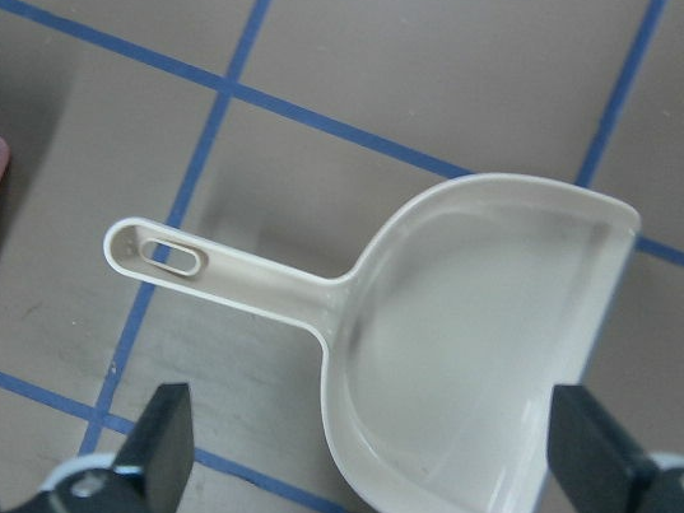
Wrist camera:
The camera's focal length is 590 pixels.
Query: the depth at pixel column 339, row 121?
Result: Roughly 39.4 cm.
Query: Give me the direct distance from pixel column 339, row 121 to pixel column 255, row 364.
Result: Roughly 17.0 cm.
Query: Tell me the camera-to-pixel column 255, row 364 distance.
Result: Roughly 38.1 cm.
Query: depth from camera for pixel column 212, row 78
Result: Roughly 39.5 cm.
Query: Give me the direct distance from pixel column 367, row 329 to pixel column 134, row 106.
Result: Roughly 21.6 cm.
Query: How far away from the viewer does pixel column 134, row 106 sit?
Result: Roughly 39.2 cm.
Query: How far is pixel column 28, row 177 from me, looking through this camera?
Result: Roughly 39.0 cm.
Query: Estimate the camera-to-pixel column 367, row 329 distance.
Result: Roughly 39.1 cm.
